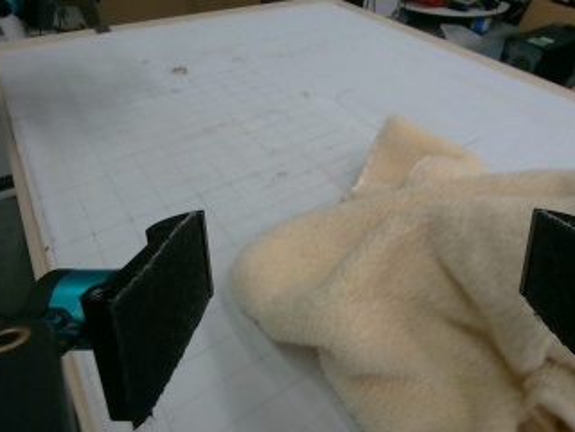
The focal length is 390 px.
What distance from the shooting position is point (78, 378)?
0.629ft

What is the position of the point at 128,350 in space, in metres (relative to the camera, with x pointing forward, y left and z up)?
(0.066, 0.026, -0.022)

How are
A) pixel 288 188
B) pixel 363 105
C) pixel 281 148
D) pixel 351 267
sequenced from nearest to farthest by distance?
pixel 351 267
pixel 288 188
pixel 281 148
pixel 363 105

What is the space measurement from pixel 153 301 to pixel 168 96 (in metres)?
0.38

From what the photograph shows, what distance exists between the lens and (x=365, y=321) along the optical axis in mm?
161

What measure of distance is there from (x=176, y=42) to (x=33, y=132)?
0.25 metres

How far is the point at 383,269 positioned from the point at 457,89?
0.34 meters

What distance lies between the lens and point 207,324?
0.689 ft

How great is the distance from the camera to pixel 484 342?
16.2cm

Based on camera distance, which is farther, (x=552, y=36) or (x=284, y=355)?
(x=552, y=36)

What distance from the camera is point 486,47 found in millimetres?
1567

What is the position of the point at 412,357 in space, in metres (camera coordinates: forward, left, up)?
(0.162, -0.053, -0.060)

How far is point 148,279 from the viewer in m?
0.07

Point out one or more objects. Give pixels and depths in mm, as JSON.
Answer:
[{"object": "crumpled towel", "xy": [446, 270], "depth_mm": 167}]

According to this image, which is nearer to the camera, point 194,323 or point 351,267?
point 194,323

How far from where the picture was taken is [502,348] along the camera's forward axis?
0.15 m

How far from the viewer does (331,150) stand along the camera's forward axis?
33.3 centimetres

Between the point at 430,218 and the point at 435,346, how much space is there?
5.6cm
